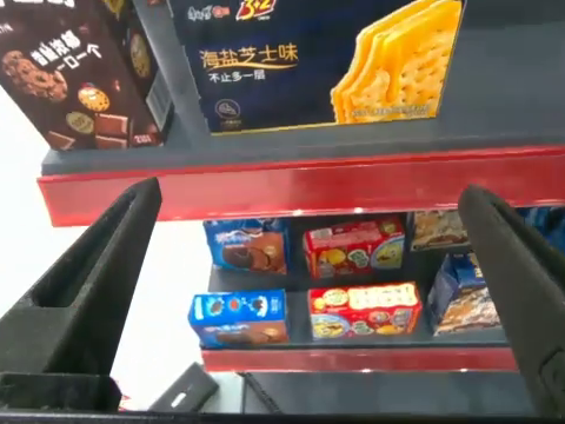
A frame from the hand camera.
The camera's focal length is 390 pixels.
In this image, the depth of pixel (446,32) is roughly 21 cm.
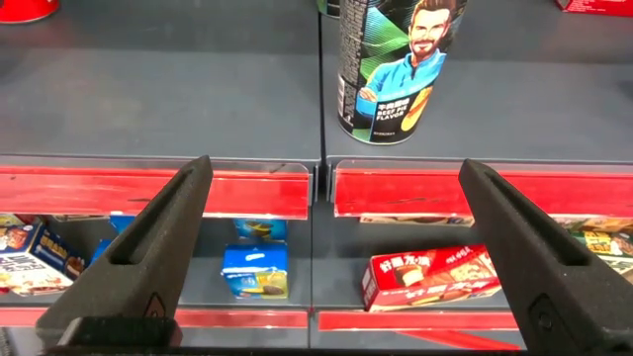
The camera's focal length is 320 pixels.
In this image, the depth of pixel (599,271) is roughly 8 cm.
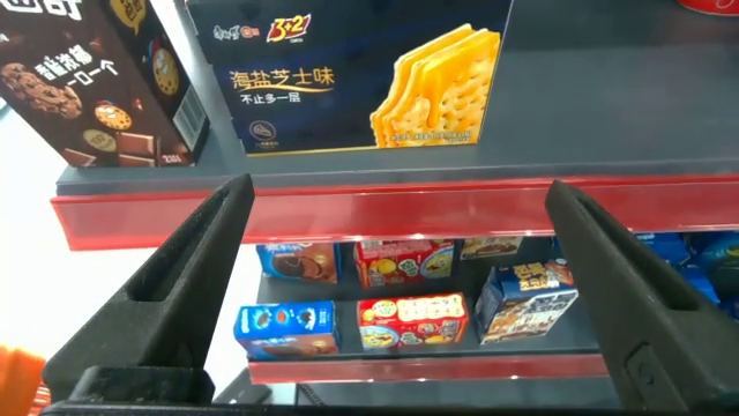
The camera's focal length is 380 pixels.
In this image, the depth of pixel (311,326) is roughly 48 cm.
